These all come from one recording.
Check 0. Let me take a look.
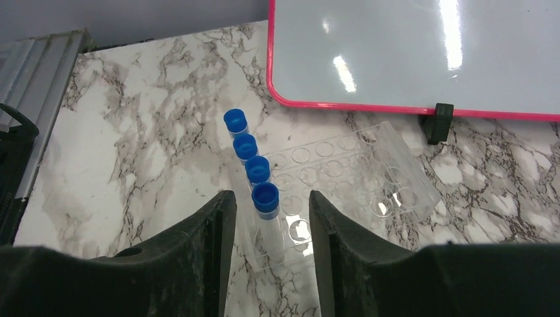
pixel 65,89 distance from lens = 0.34 m
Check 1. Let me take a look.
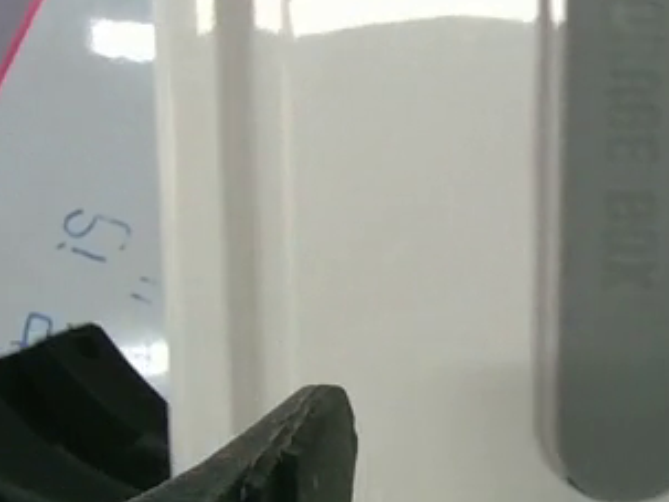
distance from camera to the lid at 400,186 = 0.20 m
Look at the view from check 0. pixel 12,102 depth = 0.33 m
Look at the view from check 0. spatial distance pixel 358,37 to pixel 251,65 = 0.14 m
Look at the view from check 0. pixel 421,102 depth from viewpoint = 0.25 m
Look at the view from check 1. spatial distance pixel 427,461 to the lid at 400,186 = 0.06 m
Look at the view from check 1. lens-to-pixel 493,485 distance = 0.20 m
